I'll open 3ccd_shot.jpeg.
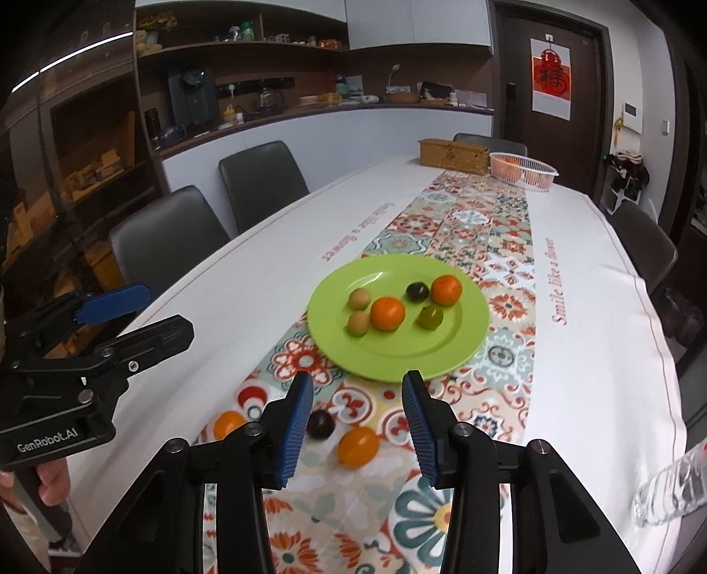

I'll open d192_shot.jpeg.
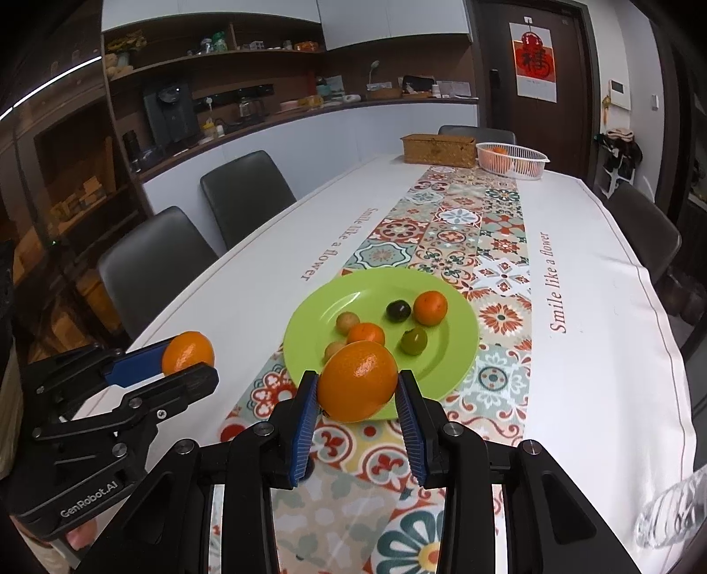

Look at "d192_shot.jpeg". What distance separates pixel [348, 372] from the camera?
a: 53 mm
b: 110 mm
b
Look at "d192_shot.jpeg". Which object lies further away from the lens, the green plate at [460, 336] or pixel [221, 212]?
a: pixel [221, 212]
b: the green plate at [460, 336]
a
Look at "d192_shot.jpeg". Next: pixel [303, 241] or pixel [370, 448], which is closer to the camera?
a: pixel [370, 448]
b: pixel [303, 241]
a
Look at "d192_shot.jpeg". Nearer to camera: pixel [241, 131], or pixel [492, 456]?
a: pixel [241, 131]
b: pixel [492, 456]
b
